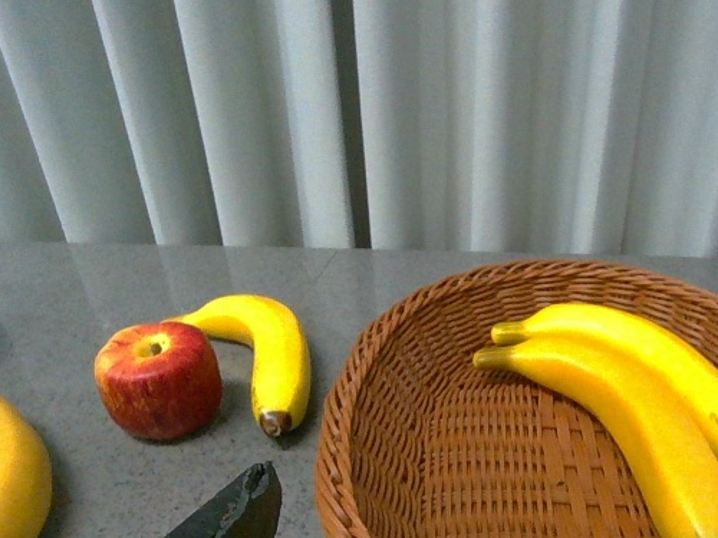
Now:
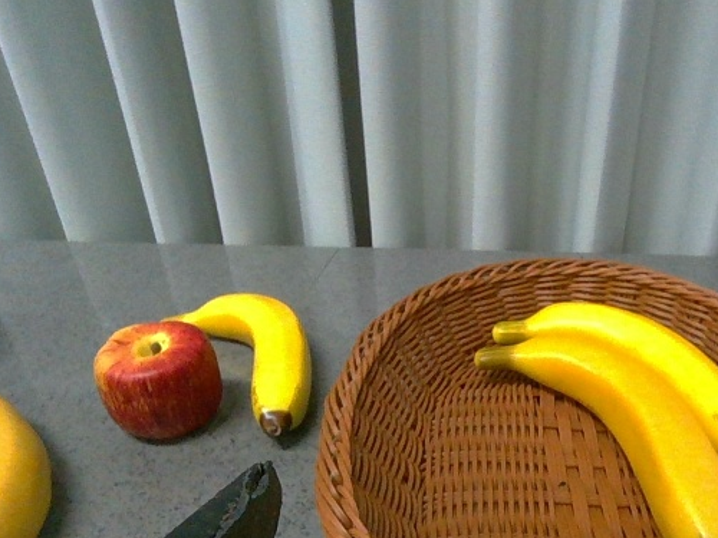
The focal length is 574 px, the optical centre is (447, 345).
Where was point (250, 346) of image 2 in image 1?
[250, 347]
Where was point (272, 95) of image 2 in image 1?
[271, 96]
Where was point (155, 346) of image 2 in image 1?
[156, 347]
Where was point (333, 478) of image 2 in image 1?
[333, 478]
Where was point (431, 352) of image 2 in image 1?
[430, 352]
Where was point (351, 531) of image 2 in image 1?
[350, 530]
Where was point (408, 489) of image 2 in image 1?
[407, 489]
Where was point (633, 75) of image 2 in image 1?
[631, 77]
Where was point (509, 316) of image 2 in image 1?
[507, 317]
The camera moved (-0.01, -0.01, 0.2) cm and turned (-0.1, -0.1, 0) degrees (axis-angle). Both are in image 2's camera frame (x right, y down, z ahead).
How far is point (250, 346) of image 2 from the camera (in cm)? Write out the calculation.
Match in image 1: (250, 347)
Lens distortion: small
With the camera's turn undone = (250, 347) rotated by (0.1, 0.1, 0) degrees = (251, 346)
Parallax in x = 251 - 250 = 1 px, too small to triangulate
Depth by eye ≈ 43.7 cm
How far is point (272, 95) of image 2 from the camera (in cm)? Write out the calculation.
Match in image 1: (271, 96)
Lens distortion: small
With the camera's turn undone = (271, 96) rotated by (0.1, 0.1, 0) degrees = (272, 95)
Parallax in x = 272 - 272 = 0 px, too small to triangulate
Depth by eye ≈ 61.1 cm
